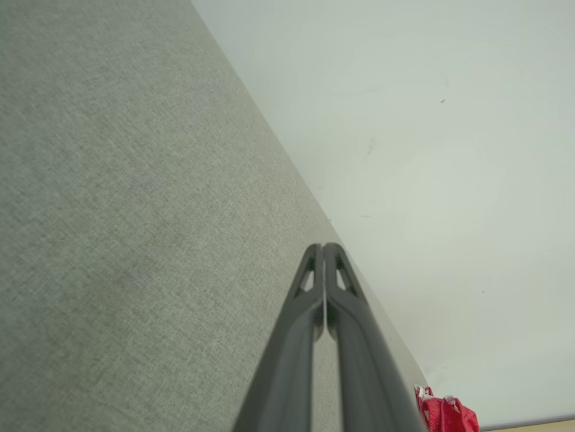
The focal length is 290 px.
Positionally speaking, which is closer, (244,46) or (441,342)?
(244,46)

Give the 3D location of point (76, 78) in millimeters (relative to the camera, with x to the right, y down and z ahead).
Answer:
(-109, -71, 156)

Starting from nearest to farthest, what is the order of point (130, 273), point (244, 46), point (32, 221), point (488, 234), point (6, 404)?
point (6, 404) → point (32, 221) → point (130, 273) → point (244, 46) → point (488, 234)

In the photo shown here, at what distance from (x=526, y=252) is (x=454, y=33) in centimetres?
54.9

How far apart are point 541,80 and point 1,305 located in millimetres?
711

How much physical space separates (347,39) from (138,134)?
46.2cm

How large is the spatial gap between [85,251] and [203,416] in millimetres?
97

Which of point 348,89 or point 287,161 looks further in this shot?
point 348,89

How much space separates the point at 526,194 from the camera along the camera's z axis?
0.586 metres

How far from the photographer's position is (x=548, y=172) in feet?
1.802

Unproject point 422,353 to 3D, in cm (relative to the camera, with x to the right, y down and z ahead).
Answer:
(46.5, 47.8, 97.5)

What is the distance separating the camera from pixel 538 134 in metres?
0.514

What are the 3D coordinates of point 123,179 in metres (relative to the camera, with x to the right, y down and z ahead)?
(-0.085, -0.019, 0.158)

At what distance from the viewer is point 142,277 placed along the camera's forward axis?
0.148 metres

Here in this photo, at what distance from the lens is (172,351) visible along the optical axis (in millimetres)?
147

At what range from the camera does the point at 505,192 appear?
59.5cm

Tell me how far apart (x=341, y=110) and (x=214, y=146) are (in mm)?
410

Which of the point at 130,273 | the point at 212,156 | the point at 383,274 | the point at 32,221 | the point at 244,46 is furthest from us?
the point at 383,274

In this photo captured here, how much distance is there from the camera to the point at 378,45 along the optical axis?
0.495 m

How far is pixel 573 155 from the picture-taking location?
518mm

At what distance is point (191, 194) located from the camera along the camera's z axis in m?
0.193

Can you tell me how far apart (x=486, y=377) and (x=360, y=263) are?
710mm
